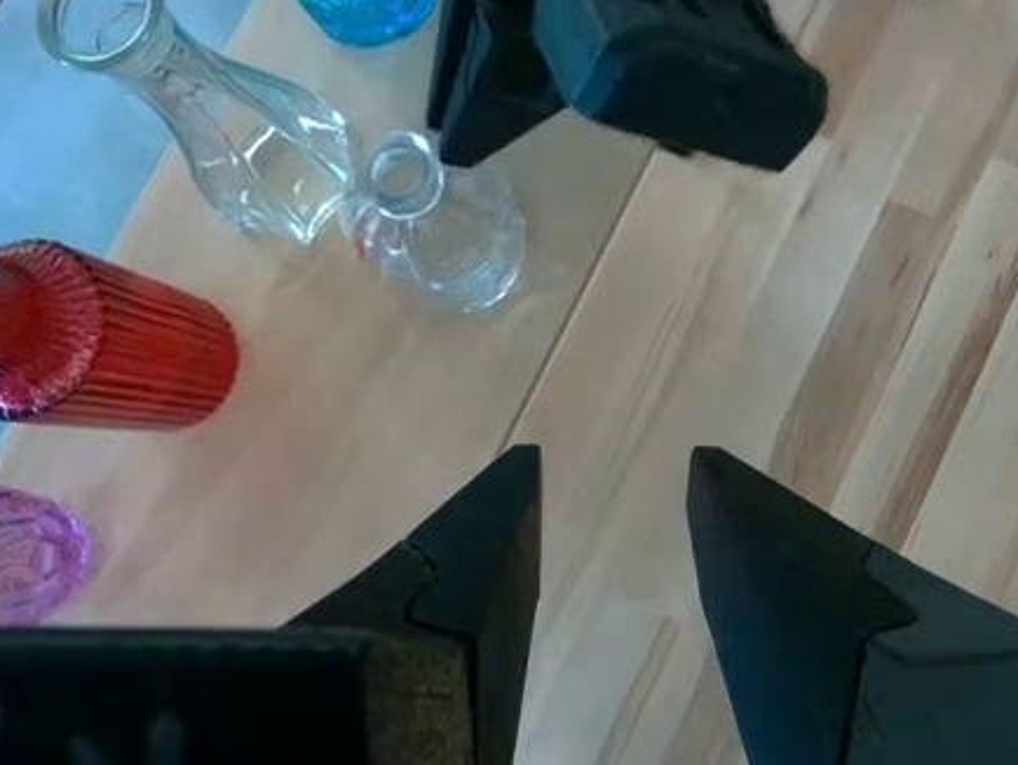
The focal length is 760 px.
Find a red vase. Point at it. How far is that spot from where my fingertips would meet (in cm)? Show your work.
Where the fingertips would meet: pixel (626, 482), depth ≈ 11.0 cm
Red vase: pixel (69, 343), depth ≈ 23.1 cm
Ahead = object depth - fingertip depth = 23.1 - 11.0 = 12.1 cm
Right of the fingertips ≈ -15.9 cm
Down from the fingertips ≈ -2.1 cm
Straight-line distance = √(ahead² + right² + down²) = √(12.1² + (-15.9)² + (-2.1)²) = 20.1 cm
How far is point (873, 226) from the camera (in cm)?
45.0
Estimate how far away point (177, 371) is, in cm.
28.1
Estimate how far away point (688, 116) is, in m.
0.137
